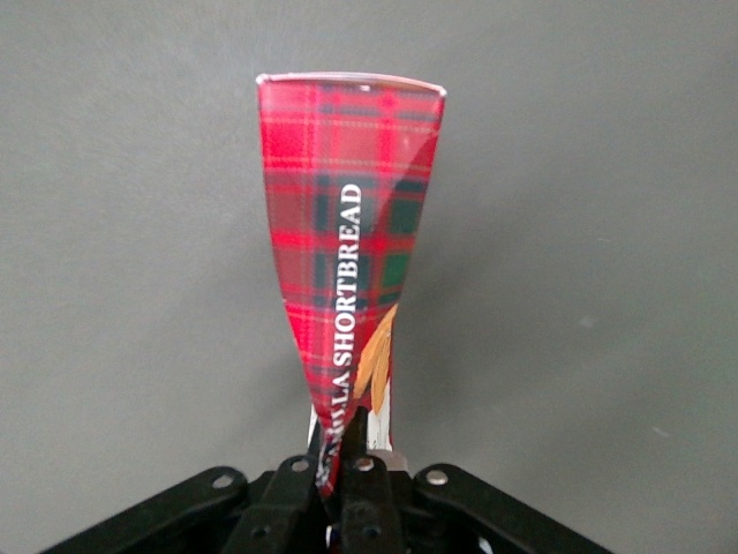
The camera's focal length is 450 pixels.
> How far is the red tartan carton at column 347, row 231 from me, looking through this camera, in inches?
4 inches
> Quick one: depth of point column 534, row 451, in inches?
12 inches
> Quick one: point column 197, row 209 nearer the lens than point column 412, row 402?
yes
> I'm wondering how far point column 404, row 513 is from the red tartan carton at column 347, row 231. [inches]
3 inches
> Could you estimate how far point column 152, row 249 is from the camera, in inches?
9 inches
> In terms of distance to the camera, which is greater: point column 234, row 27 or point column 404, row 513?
point column 234, row 27
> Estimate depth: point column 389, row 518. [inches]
3 inches
